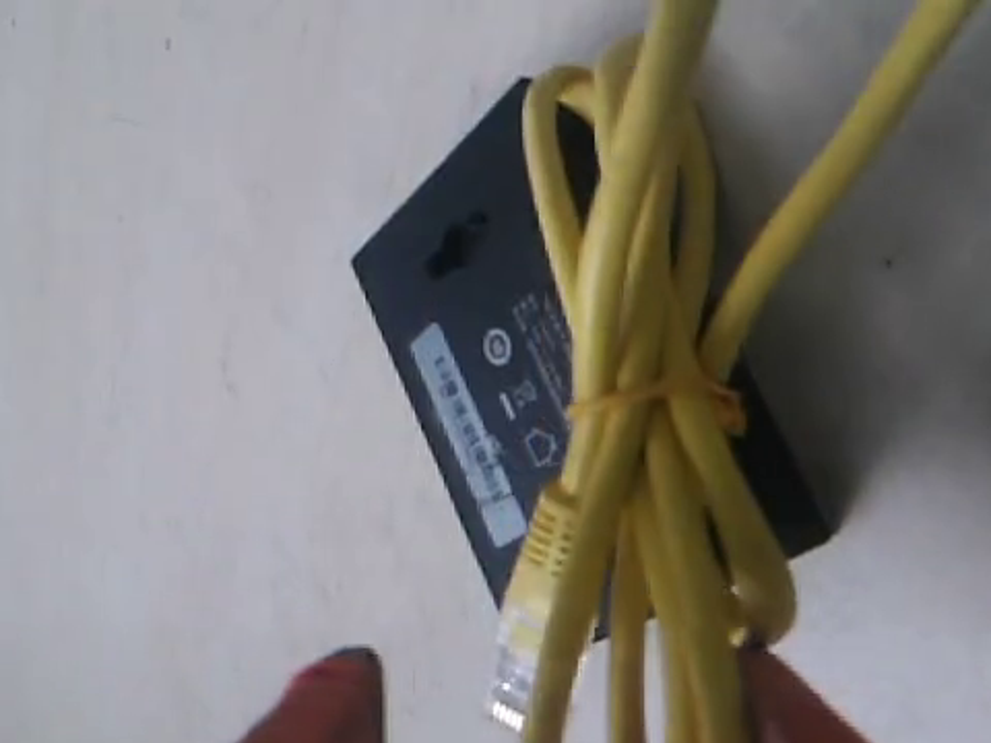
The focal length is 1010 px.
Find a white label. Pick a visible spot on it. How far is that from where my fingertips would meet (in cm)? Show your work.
Where the fingertips would meet: pixel (556, 719), depth: about 12.0 cm
White label: pixel (473, 444), depth: about 17.1 cm
Ahead = object depth - fingertip depth = 17.1 - 12.0 = 5.1 cm
Right of the fingertips: about -1.3 cm
Down from the fingertips: about -3.3 cm
Straight-line distance = sqrt(ahead^2 + right^2 + down^2) = sqrt(5.1^2 + (-1.3)^2 + (-3.3)^2) = 6.2 cm
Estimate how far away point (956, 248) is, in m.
0.14
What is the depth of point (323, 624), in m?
0.25
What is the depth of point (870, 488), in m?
0.15
